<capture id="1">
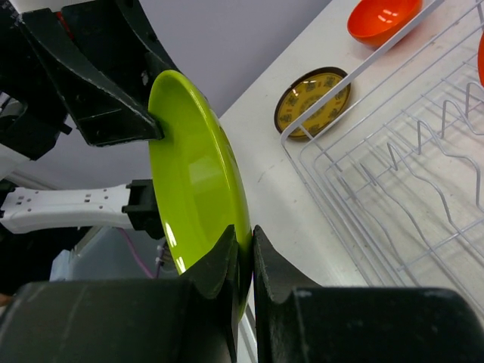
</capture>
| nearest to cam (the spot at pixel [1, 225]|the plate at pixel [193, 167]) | the plate at pixel [193, 167] |
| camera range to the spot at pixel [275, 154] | 55 cm |
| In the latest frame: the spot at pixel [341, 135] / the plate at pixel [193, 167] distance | 33 cm |
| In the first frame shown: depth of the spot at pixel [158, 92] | 19 cm |
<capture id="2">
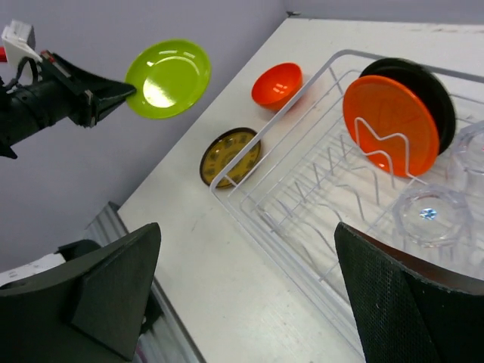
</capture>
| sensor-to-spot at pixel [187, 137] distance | 77 cm |
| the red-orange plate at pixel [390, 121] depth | 38 cm |
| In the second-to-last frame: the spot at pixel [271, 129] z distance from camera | 59 cm |
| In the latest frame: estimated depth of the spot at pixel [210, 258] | 53 cm |
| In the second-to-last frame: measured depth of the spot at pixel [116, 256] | 75 cm |
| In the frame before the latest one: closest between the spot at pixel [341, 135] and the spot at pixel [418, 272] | the spot at pixel [418, 272] |
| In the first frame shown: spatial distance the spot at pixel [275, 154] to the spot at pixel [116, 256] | 50 cm |
